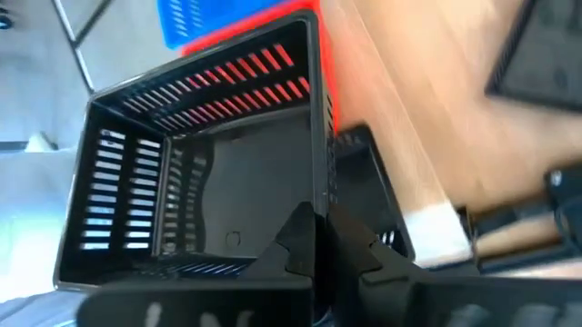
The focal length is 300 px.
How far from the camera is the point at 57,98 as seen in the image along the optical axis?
2.341 meters

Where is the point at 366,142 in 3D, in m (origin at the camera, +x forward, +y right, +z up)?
(0.271, 0.070, 0.018)

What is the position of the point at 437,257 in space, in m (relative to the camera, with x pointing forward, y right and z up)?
(0.263, 0.133, -0.087)

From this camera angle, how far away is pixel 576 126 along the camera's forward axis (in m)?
0.314

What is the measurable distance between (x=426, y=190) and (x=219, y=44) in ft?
0.690

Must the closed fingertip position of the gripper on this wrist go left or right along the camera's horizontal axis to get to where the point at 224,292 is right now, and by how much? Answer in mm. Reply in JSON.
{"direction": "left", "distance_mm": 18}

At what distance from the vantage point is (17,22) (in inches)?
96.99

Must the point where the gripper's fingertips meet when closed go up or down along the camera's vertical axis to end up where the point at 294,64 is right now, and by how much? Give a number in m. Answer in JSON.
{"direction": "up", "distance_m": 0.071}

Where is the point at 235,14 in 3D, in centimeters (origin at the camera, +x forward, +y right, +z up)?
(29.8, -5.5, 15.0)

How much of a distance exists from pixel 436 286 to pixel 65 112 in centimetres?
294.0

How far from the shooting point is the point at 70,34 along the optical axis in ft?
7.129

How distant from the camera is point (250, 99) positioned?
0.187m

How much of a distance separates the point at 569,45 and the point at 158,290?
432 mm

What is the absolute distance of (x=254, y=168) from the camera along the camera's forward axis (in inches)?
7.67

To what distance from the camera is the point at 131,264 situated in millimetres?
194

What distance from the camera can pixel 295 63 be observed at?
157mm

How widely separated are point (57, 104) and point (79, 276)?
2.848 m

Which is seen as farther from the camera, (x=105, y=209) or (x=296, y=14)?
(x=105, y=209)

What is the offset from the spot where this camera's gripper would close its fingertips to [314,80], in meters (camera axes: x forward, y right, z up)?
(0.009, -0.001, 0.051)

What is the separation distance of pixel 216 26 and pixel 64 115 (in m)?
2.682

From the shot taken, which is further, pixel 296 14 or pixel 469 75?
pixel 469 75

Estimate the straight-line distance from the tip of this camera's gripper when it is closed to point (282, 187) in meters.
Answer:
0.074

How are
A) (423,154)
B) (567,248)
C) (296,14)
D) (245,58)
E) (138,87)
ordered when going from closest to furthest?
1. (296,14)
2. (245,58)
3. (138,87)
4. (423,154)
5. (567,248)

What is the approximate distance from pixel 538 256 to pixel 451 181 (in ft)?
0.389

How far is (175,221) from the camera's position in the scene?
0.212 m

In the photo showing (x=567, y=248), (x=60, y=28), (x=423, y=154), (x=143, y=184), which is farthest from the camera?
(x=60, y=28)

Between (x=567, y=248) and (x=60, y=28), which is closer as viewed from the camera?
(x=567, y=248)
